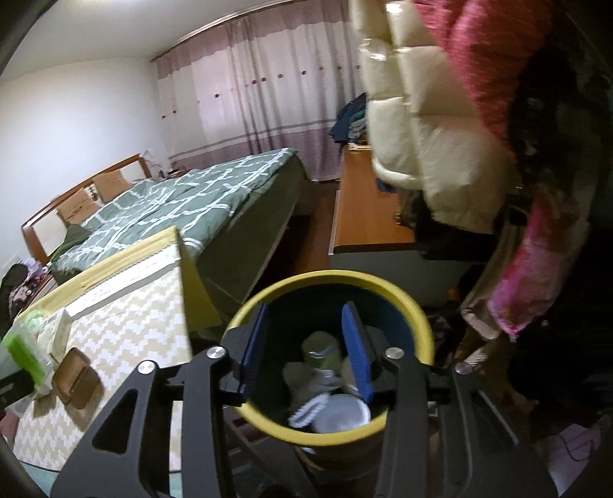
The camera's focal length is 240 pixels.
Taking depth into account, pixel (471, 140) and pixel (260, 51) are 3.10 metres apart.
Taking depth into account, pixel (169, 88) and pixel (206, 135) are 1.05 metres apart.
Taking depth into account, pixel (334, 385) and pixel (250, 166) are 1.66 metres apart.
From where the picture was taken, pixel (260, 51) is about 2.09 metres away.
